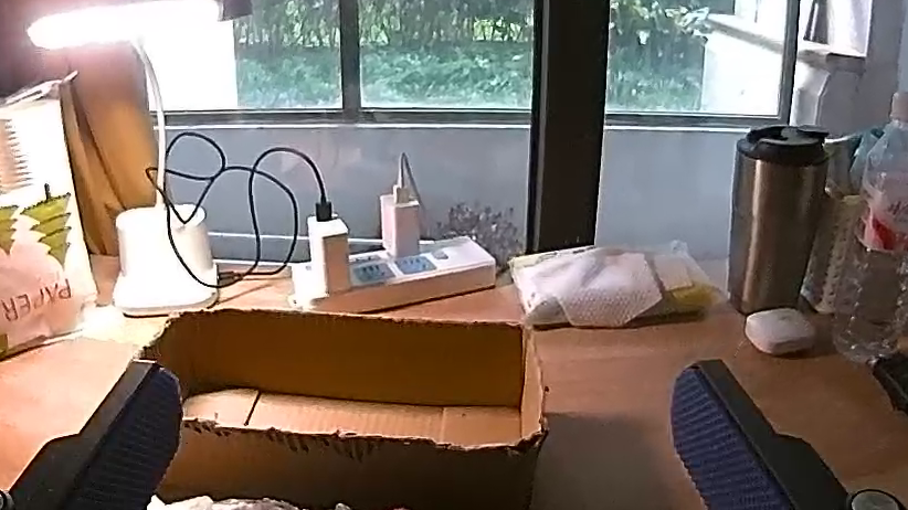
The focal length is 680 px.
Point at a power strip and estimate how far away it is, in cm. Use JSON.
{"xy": [450, 268], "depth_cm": 64.9}
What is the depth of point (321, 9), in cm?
78.0
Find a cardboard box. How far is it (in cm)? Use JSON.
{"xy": [370, 412], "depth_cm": 47.2}
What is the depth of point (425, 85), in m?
0.802
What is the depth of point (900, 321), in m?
0.460
